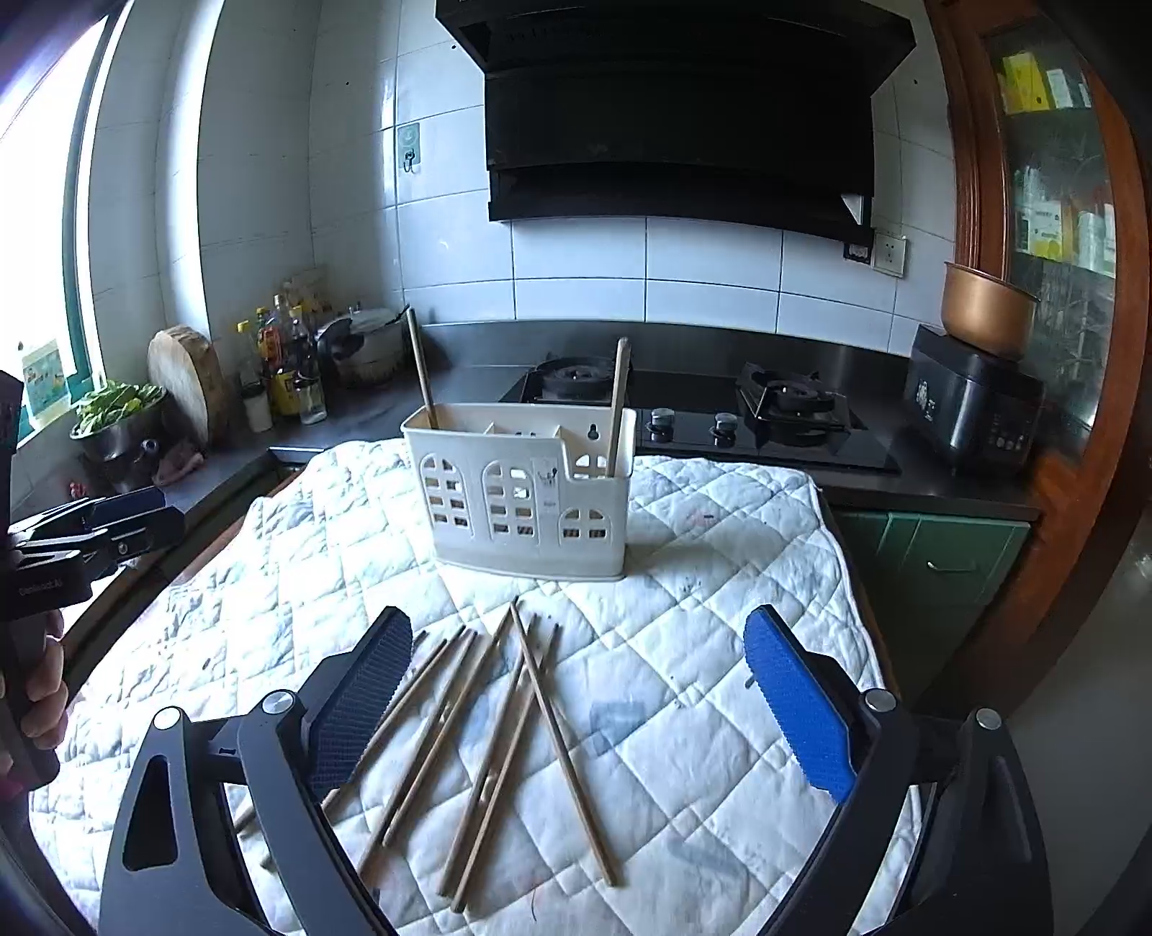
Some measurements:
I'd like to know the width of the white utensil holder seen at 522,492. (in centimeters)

18.3 centimeters.

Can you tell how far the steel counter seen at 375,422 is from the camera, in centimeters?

82.3 centimeters.

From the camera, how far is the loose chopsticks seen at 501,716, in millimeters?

271 millimeters.

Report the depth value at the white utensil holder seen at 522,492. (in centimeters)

35.9 centimeters.

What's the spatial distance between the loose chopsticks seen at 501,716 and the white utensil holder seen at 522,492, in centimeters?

17.5 centimeters.

